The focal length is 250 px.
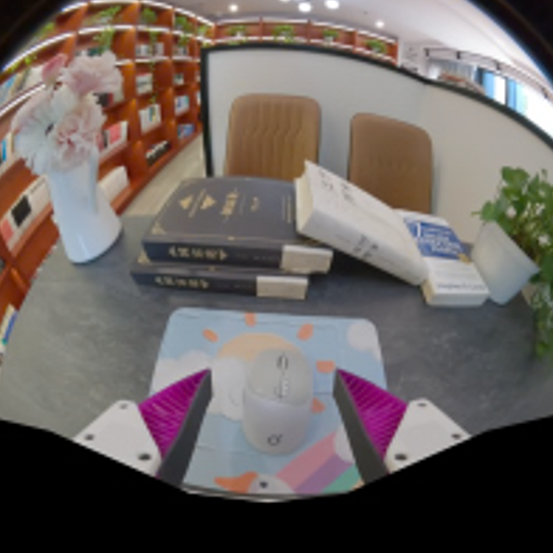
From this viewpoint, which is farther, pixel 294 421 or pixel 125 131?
pixel 125 131

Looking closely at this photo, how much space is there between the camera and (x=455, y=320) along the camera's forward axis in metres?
0.296

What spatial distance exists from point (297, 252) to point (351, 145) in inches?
27.81

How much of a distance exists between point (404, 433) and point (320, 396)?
16.6 centimetres

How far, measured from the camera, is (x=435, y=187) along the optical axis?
92.5 cm

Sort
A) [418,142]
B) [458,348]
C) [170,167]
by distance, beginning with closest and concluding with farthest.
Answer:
[458,348] → [418,142] → [170,167]

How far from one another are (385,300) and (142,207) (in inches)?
83.24

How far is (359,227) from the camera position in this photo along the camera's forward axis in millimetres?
279

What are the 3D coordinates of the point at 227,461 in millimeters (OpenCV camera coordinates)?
(-44, 171, 177)

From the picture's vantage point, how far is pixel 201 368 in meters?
0.241

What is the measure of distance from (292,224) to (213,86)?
1108 mm

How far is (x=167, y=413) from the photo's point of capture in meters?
0.096

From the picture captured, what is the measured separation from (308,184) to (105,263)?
34.0cm

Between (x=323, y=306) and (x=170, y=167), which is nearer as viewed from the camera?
(x=323, y=306)

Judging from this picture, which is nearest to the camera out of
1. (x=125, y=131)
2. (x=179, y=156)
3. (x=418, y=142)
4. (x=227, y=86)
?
(x=418, y=142)

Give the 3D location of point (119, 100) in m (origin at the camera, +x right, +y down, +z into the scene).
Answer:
(-1.350, -1.555, 1.364)

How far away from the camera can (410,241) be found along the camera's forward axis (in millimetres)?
346

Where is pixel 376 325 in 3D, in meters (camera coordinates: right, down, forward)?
(0.127, 0.062, 0.290)

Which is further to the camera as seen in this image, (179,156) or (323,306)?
(179,156)

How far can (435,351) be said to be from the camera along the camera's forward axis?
0.866 ft

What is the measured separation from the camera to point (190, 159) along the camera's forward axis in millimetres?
2590

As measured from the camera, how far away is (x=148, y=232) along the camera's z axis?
0.948ft

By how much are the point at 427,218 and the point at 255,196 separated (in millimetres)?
345
